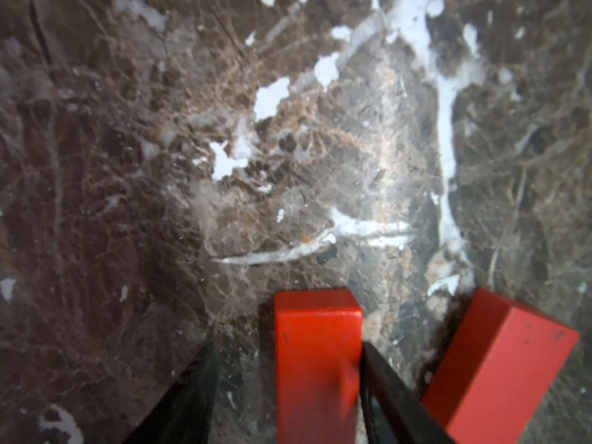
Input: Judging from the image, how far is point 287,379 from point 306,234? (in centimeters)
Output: 4.7 centimeters or so.
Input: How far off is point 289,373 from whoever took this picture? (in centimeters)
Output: 8.5 centimeters, roughly.
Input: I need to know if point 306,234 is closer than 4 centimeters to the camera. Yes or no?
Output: No.
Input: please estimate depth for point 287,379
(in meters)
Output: About 0.086 meters from the camera.
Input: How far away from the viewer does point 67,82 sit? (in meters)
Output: The camera is 0.074 meters from point 67,82.
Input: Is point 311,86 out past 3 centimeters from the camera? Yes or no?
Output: Yes.
